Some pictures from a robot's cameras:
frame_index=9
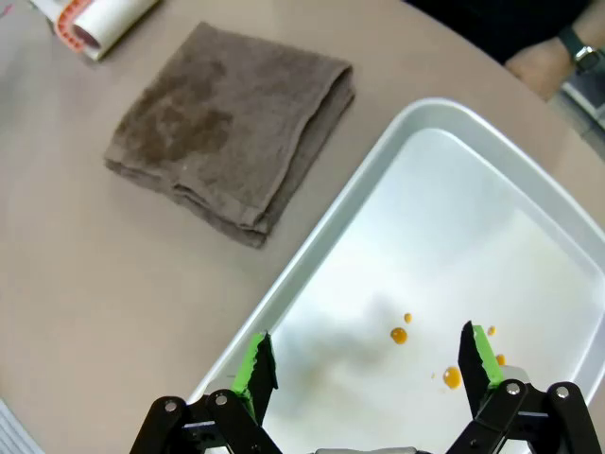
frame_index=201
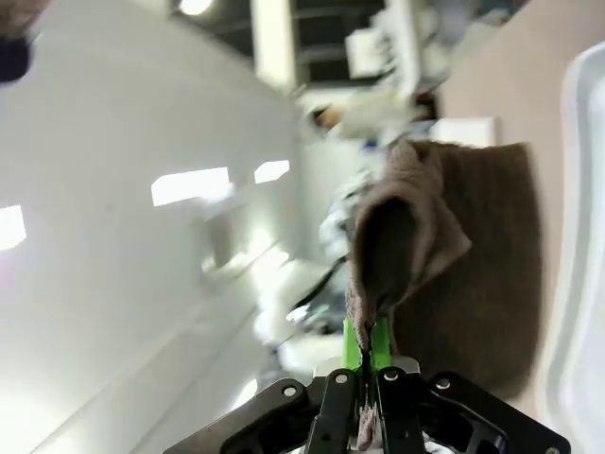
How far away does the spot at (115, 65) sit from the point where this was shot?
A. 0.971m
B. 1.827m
B.
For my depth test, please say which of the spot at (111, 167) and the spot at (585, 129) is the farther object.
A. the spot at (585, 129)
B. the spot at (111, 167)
B.
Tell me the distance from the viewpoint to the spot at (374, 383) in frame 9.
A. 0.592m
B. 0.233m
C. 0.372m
B.
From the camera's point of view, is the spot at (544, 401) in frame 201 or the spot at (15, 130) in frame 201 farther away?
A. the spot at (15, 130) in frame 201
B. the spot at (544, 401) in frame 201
A.
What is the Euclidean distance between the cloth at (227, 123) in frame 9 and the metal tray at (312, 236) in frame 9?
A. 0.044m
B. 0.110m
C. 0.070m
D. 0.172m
B.
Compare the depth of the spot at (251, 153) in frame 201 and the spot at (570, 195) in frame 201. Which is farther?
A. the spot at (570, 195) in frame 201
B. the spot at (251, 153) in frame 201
B.
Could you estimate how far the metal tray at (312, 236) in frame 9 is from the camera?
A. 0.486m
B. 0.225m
B.
